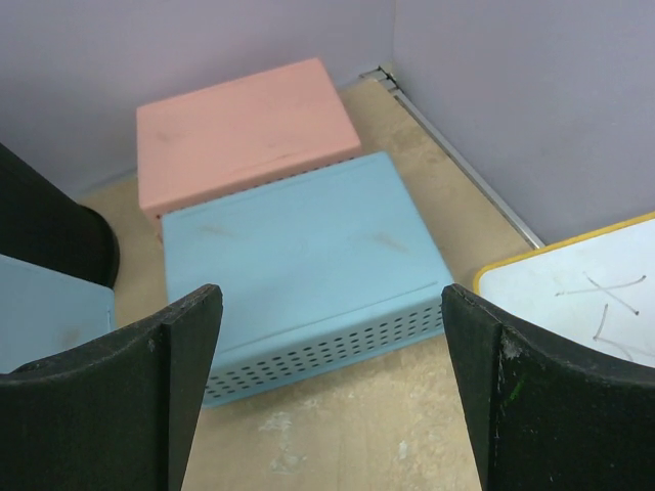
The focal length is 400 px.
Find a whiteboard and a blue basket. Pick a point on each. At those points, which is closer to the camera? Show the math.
Whiteboard: at (585, 286), depth ≈ 35.6 cm
Blue basket: at (323, 260), depth ≈ 39.3 cm
Depths: 35.6 < 39.3
Closer: whiteboard
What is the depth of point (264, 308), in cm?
37.1
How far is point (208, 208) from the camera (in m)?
0.441
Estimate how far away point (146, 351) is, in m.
0.092
